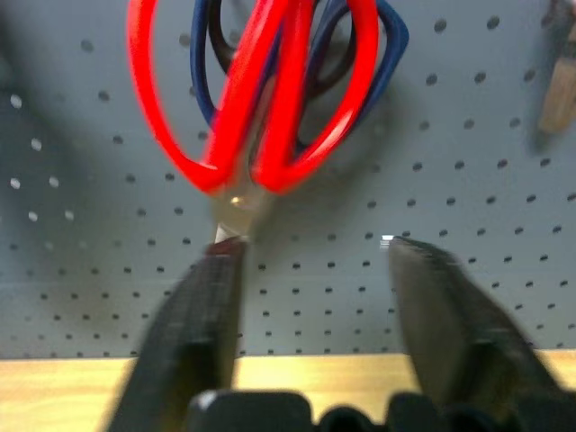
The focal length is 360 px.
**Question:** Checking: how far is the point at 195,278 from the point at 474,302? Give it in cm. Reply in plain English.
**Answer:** Between the point at 195,278 and the point at 474,302, the distance is 5.8 centimetres.

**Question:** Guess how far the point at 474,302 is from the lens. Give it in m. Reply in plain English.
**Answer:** The z-distance from the camera to the point at 474,302 is 0.071 metres.

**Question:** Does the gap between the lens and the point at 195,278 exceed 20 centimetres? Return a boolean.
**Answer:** False

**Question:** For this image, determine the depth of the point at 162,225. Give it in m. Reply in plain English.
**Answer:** Measured from the camera, the point at 162,225 is 0.231 metres away.

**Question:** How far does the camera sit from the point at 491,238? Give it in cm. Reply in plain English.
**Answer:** Along the camera's viewing axis, the point at 491,238 is 22.7 centimetres out.

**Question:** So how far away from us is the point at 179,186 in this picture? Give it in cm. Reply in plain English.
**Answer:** The point at 179,186 sits 21.3 centimetres from the camera.

